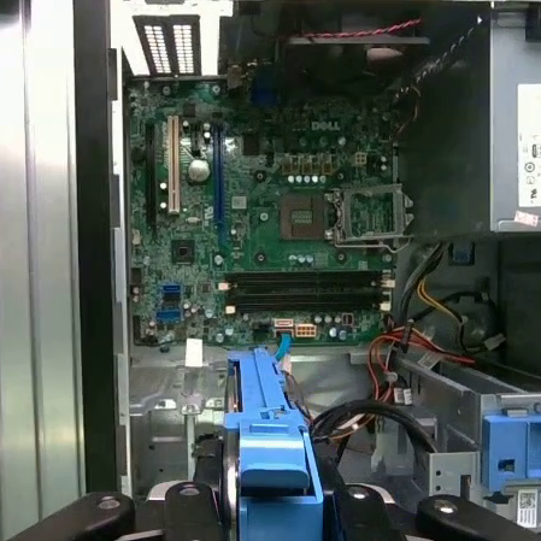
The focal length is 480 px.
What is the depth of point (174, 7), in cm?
30.3
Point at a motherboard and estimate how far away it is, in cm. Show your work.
Pixel: (268, 207)
Endpoints: (266, 96), (269, 340)
Size in the image = √((269 − 266)² + (340 − 96)²) = 244 px
Real size ≈ 22.3 cm
Distance = focal length × real size ÷ size in the image = 480 × 22.3 ÷ 244 = 43.9 cm
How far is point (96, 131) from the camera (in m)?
0.278
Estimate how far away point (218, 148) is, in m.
0.434
